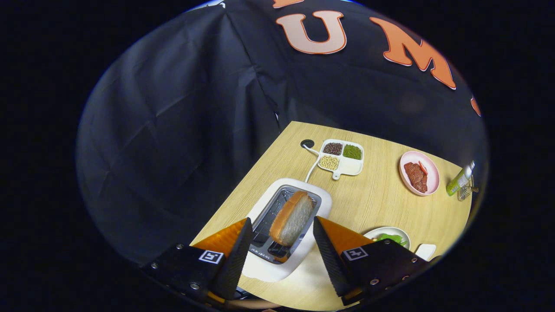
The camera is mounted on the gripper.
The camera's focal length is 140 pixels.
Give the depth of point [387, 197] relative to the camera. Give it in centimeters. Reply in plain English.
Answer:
Point [387, 197] sits 33.7 cm from the camera.
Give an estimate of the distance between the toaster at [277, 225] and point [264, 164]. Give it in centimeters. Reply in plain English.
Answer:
The vector from the toaster at [277, 225] to point [264, 164] has a length of 41.4 cm.
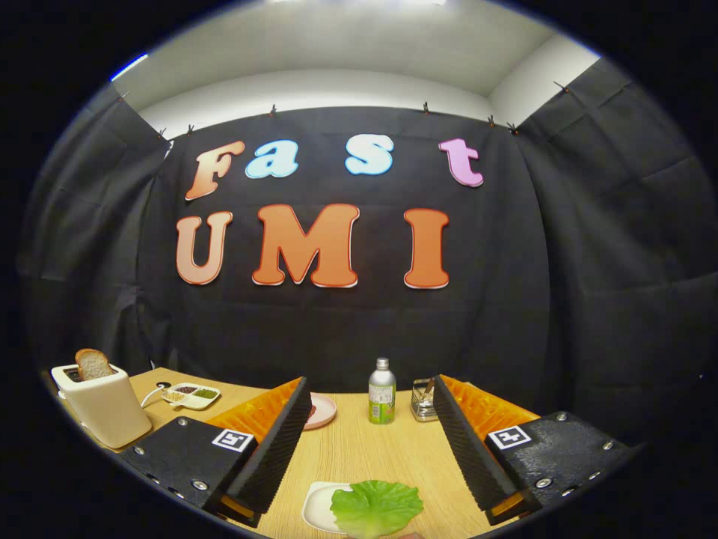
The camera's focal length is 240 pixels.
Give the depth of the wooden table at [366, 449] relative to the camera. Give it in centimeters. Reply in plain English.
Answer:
The wooden table at [366, 449] sits 36.1 cm from the camera.
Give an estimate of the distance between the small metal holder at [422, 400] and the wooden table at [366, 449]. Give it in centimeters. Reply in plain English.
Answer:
The vector from the small metal holder at [422, 400] to the wooden table at [366, 449] has a length of 19.7 cm.
